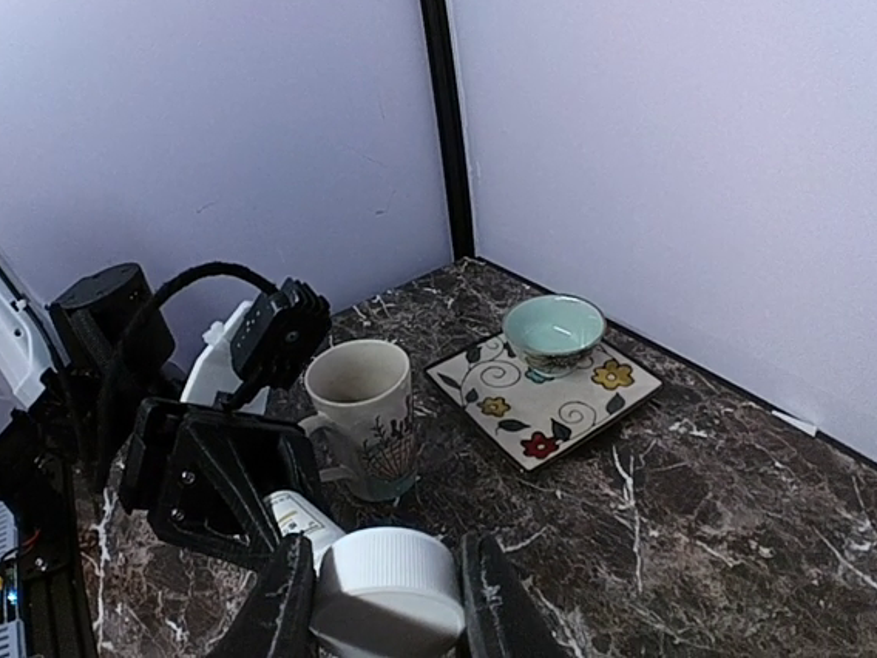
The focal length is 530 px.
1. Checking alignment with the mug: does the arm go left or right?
left
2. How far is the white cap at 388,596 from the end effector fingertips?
0.7 inches
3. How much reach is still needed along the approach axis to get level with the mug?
13.6 inches
